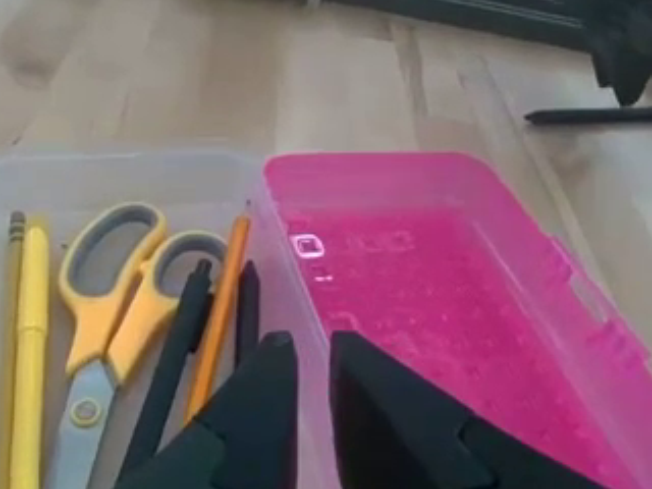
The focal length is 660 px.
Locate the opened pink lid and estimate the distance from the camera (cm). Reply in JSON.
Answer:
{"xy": [465, 316], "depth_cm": 33.0}

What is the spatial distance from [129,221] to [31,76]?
0.512ft

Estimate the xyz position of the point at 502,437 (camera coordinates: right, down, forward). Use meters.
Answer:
(0.018, 0.020, 0.072)

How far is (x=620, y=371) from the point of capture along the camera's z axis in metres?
0.30

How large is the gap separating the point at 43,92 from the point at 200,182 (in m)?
0.14

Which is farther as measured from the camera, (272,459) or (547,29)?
(547,29)

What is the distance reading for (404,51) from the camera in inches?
21.37

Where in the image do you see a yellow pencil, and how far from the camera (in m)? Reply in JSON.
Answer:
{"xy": [27, 349], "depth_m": 0.238}

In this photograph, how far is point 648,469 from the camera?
278mm

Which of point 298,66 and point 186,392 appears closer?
point 186,392

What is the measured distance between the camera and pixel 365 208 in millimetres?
369

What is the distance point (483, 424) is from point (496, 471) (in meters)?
0.01

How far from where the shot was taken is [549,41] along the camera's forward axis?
0.62 m

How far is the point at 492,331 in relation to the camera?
0.33 metres

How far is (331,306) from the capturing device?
1.029 ft

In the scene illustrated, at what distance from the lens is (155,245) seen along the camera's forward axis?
0.30 meters

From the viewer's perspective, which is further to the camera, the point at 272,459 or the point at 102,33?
the point at 102,33

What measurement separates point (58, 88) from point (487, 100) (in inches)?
12.09

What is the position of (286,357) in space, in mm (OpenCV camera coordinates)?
(-6, 16, 94)
